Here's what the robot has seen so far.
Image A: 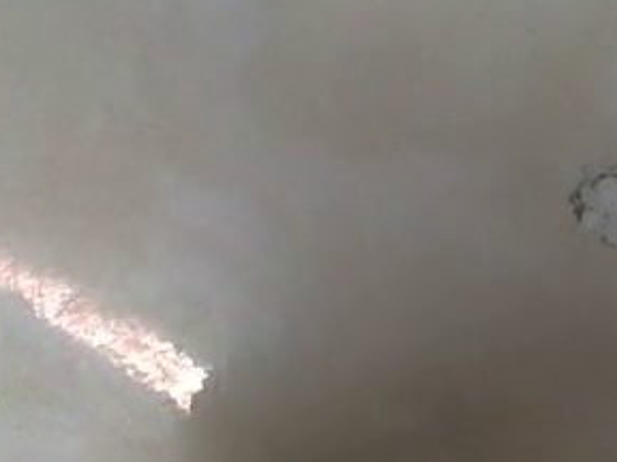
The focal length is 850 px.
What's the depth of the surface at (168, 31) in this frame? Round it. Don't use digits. nine centimetres
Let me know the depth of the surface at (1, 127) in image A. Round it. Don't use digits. nine centimetres
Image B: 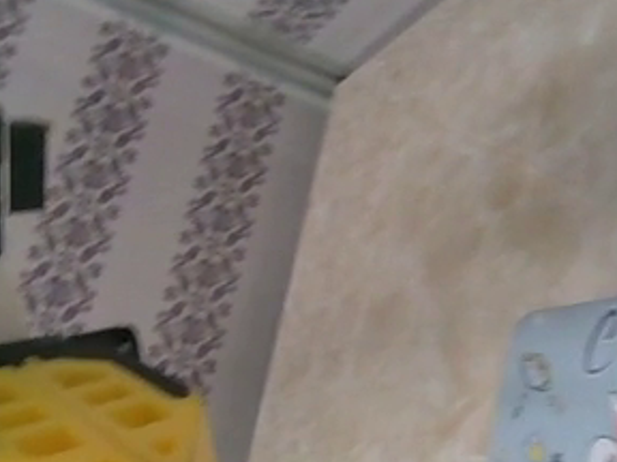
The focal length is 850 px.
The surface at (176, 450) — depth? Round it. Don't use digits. fifteen centimetres
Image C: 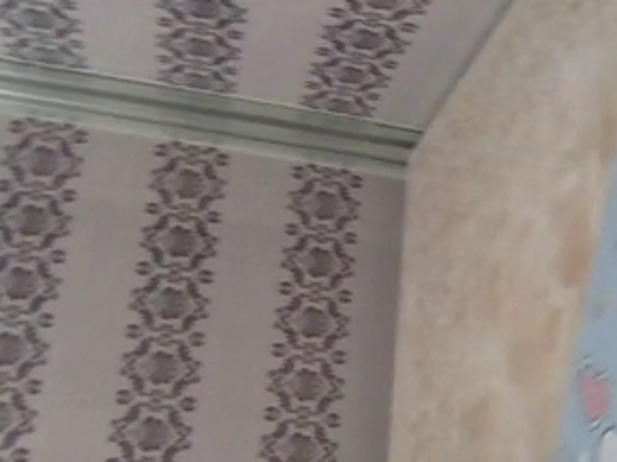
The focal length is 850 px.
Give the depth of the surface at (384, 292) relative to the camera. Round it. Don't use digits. eighty-one centimetres
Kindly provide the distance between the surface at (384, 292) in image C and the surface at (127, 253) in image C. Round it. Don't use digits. twenty-four centimetres
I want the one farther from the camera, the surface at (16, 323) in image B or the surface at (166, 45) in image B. the surface at (166, 45) in image B
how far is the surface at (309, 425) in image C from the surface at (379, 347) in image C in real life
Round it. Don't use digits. ten centimetres
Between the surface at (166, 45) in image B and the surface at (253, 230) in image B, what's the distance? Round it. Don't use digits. twenty-one centimetres
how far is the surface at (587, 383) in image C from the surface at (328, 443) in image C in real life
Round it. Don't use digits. fifty-eight centimetres
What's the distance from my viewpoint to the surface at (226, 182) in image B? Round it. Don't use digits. eighty-eight centimetres
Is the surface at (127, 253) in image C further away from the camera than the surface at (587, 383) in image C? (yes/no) yes
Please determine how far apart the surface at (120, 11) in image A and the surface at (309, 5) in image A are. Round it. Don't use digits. two centimetres
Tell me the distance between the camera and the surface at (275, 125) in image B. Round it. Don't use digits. ninety-two centimetres
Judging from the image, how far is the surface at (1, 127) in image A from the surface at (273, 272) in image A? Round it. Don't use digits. three centimetres
